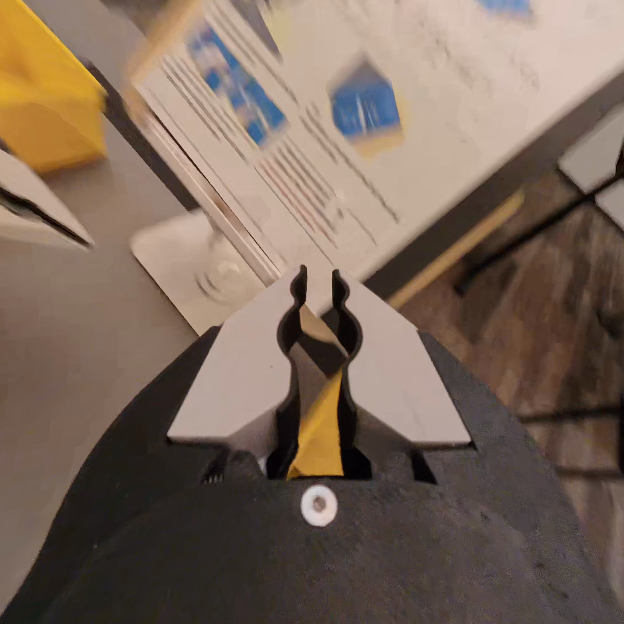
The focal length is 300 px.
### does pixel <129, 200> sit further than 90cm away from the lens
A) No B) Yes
A) No

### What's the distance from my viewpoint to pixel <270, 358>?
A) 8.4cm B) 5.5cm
A) 8.4cm

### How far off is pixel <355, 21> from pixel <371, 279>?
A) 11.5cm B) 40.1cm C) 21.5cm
C) 21.5cm

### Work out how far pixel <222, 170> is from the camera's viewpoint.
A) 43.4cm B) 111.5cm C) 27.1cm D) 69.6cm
C) 27.1cm

